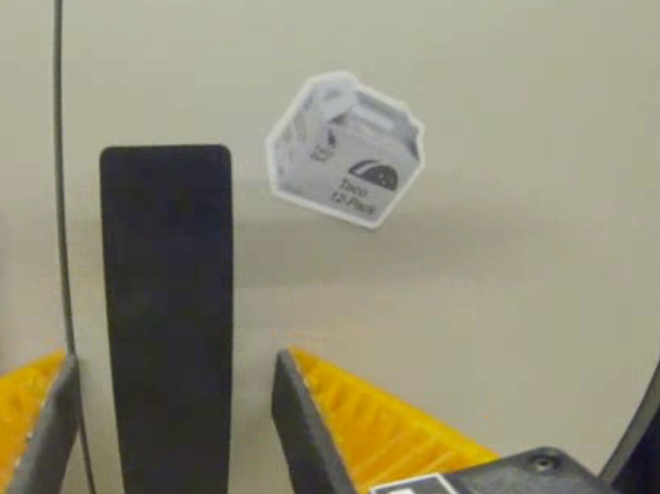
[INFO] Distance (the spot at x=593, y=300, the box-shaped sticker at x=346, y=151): 12.6 cm.
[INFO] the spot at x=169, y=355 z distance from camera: 12.4 cm.
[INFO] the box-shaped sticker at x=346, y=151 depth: 15.0 cm.
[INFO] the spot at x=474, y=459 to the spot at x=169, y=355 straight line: 7.9 cm.
